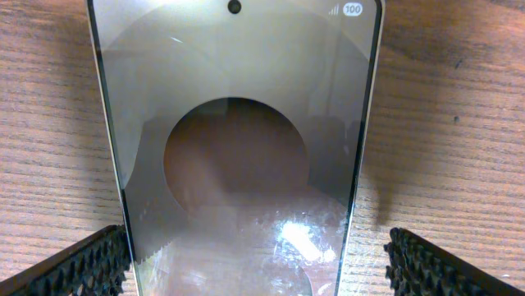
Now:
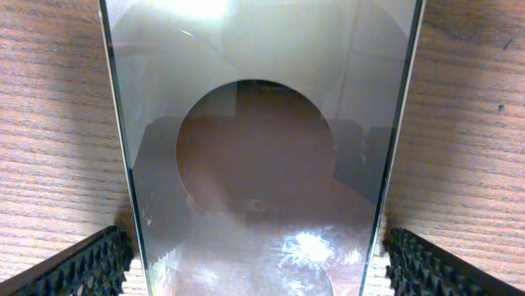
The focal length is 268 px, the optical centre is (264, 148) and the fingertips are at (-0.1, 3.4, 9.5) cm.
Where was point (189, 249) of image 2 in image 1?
[176, 251]
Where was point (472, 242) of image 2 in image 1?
[437, 240]
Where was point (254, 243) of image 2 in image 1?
[237, 245]
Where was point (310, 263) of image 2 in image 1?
[289, 262]
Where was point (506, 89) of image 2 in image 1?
[460, 102]
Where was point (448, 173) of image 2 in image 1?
[413, 178]
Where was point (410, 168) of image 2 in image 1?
[379, 173]
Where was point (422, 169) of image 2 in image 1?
[390, 174]
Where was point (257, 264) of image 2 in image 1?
[240, 264]
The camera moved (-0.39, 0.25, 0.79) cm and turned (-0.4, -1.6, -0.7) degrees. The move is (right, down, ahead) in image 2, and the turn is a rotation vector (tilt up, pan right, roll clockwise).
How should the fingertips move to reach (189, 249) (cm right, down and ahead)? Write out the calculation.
Same point in image 1: (176, 251)
Lens distortion: small
With the camera's turn undone = (176, 251) rotated by (0.4, 1.6, 0.7) degrees = (183, 247)
Parallax in x = 183 - 189 = -6 px, too small to triangulate
Depth by eye ~ 9.1 cm
Right of the camera = (x - centre x) * depth / focal length = (189 - 264) * 9.1 / 268 = -2.5 cm
Down from the camera = (y - centre y) * depth / focal length = (249 - 148) * 9.1 / 268 = 3.4 cm
From the fingertips = (right, down, depth) - fingertips = (-2.5, 3.4, 9.1) - (-0.1, 3.4, 9.5) = (-2.4, 0.0, -0.4) cm
Would the fingertips close on that exact spot? maybe
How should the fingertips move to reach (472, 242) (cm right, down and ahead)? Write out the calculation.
Same point in image 1: (437, 240)
Lens distortion: small
With the camera's turn undone = (437, 240) rotated by (0.4, 1.6, 0.7) degrees = (446, 242)
Parallax in x = 446 - 472 = -26 px
Pixels from centre = 446 - 264 = 182 px
Depth = (focal length * move right - pixels from centre * move ahead) / parallax = (268 * (-0.39) - 182 * 0.79) / (-26) = (-104.52 - 143.78) / (-26) = -248.3 / (-26) = 9.6 cm
Right of the camera = (x - centre x) * depth / focal length = (472 - 264) * 9.6 / 268 = 7.5 cm
Down from the camera = (y - centre y) * depth / focal length = (242 - 148) * 9.6 / 268 = 3.4 cm
From the fingertips = (right, down, depth) - fingertips = (7.5, 3.4, 9.6) - (-0.1, 3.4, 9.5) = (7.6, 0.0, 0.1) cm
Would the fingertips close on that exact spot? no
